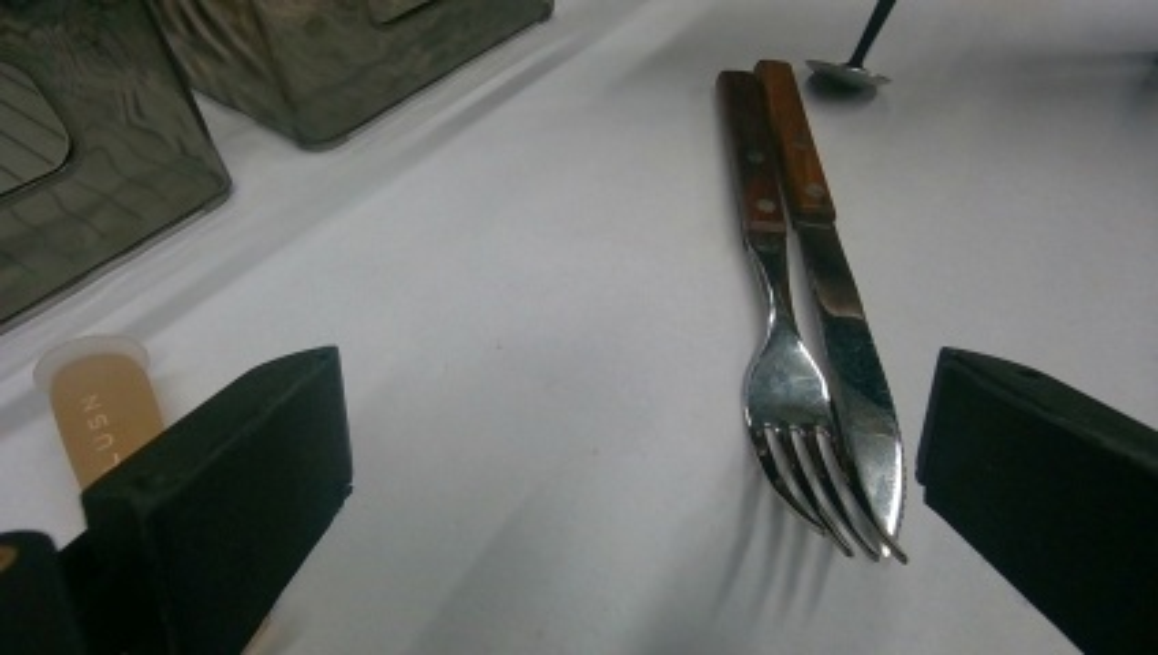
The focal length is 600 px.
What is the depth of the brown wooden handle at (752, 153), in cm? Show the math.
True span ≈ 1.7 cm
Edge pixels: (729, 158), (775, 150)
Apparent span = √((775 - 729)² + (158 - 150)²) = 47 px
Distance = focal length × true span / apparent span = 600 × 1.7 / 47 = 21.7 cm
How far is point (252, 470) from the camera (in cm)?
6.4
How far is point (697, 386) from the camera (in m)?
0.159
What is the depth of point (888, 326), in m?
0.176
